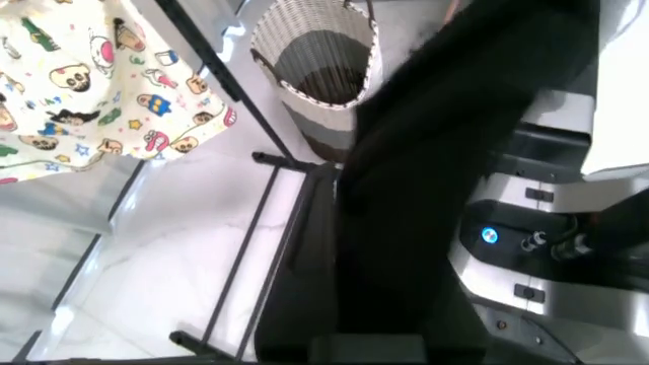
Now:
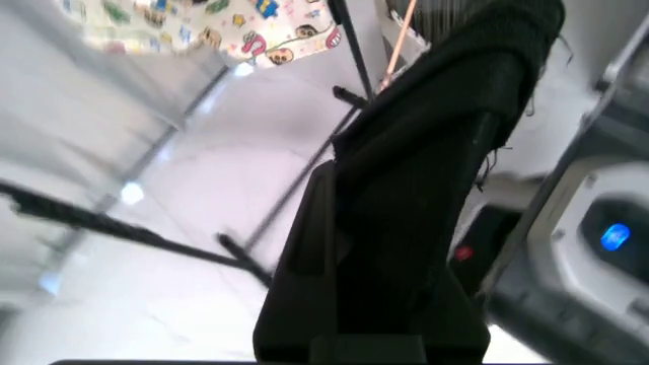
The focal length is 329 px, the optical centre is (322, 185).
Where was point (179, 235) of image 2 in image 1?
[126, 347]
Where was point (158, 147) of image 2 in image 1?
[85, 259]
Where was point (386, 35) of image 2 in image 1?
[284, 100]
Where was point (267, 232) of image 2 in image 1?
[220, 316]
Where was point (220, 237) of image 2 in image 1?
[172, 336]
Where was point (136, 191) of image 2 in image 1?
[66, 314]
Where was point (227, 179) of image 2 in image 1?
[168, 272]
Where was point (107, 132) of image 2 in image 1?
[19, 261]
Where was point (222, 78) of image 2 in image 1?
[140, 172]
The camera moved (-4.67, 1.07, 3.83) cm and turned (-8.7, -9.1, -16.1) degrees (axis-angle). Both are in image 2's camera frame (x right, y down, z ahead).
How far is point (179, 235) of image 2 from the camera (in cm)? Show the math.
In image 1: (126, 347)
Lens distortion: small
Corrected for the turn = (126, 347) rotated by (8.7, 9.1, 16.1) degrees = (173, 234)
Disparity in x = 173 − 179 = -6 px, too small to triangulate
Estimated depth ≈ 127.3 cm
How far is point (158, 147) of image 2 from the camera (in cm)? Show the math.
In image 1: (85, 259)
Lens distortion: small
Corrected for the turn = (85, 259) rotated by (8.7, 9.1, 16.1) degrees = (154, 150)
Disparity in x = 154 − 158 = -4 px, too small to triangulate
Estimated depth ≈ 146.4 cm
